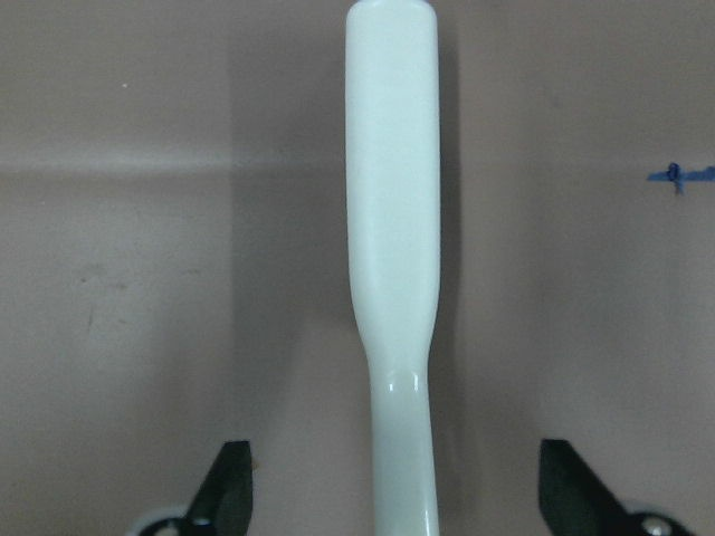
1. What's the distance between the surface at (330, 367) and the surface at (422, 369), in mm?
68 mm.
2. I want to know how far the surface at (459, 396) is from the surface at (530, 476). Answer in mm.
55 mm.
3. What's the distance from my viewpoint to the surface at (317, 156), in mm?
268 mm.
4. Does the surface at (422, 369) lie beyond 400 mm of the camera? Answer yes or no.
No.
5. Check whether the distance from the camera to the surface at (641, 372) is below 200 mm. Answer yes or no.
No.
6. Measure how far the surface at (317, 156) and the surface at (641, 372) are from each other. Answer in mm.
204 mm.
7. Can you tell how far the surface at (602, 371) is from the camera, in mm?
272 mm.
